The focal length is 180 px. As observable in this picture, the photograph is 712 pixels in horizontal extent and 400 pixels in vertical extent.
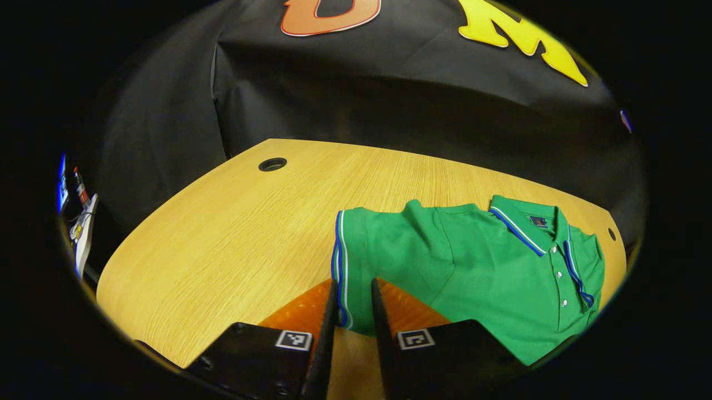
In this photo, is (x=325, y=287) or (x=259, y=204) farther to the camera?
(x=259, y=204)

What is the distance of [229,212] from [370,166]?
0.244 metres

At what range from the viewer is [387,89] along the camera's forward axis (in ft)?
0.942

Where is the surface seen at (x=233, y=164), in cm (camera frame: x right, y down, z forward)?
(-28.2, -10.3, 33.8)

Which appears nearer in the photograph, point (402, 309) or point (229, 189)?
point (402, 309)

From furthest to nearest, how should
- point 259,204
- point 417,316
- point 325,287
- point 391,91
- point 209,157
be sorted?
point 209,157 > point 391,91 > point 259,204 > point 325,287 > point 417,316

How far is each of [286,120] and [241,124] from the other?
0.656 feet

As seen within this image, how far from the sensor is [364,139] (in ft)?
1.282

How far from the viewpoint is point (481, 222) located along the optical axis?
189 mm

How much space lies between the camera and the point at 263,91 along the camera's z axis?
35.8 centimetres

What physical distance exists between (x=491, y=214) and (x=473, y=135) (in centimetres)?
20.9

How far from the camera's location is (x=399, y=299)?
10.2 cm

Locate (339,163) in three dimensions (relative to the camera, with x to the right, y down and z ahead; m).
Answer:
(-0.028, -0.081, 0.310)

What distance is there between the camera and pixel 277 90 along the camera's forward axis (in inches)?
13.75

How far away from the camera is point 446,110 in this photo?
274 mm

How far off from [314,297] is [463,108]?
404mm

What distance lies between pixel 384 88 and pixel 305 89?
19.1cm

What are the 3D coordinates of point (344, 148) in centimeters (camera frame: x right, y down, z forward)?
(-2.1, -13.1, 35.5)

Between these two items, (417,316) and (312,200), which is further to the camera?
(312,200)

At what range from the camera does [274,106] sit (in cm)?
38.7

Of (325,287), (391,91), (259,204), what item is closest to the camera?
(325,287)

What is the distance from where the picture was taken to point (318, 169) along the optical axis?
0.980ft

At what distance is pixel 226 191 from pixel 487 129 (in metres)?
0.523
